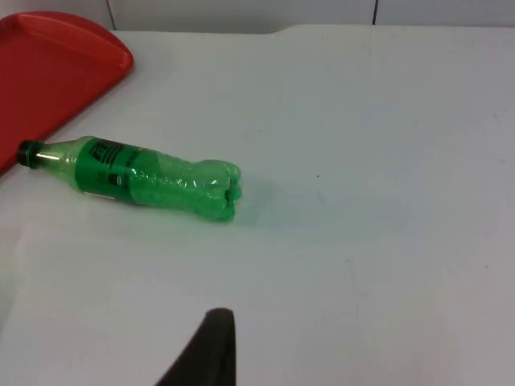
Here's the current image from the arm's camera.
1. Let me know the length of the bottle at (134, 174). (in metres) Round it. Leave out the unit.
0.24
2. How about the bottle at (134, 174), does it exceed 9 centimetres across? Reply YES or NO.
NO
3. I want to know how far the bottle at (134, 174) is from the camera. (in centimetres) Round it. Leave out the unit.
47
